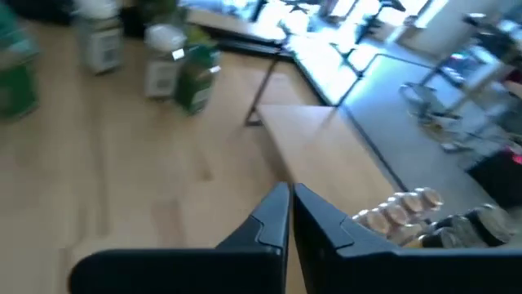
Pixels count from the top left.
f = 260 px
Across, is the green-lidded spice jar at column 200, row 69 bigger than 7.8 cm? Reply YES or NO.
NO
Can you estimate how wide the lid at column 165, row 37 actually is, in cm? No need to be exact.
5 cm
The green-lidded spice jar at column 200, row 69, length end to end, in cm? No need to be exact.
11 cm
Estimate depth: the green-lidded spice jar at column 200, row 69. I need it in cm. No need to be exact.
38 cm
